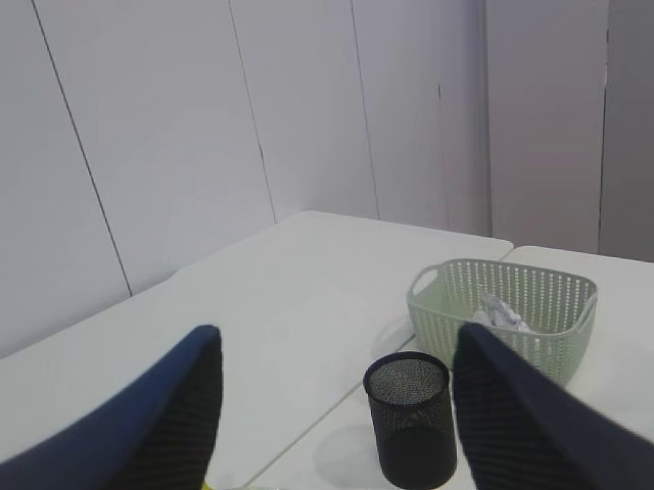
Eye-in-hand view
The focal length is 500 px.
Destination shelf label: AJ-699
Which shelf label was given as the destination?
The destination shelf label is AJ-699.
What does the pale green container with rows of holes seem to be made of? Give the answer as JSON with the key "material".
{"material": "plastic"}
Need depth of the waste paper near column 498, row 309 from the camera. [inches] No need to be exact.
25
Given 2in, is point column 498, row 452 nearer the camera than that? Return a boolean.
false
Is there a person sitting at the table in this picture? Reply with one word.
No
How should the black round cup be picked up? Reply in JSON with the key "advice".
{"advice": "Grip it gently around its sides and keep it upright so the thin wall doesn't bend."}
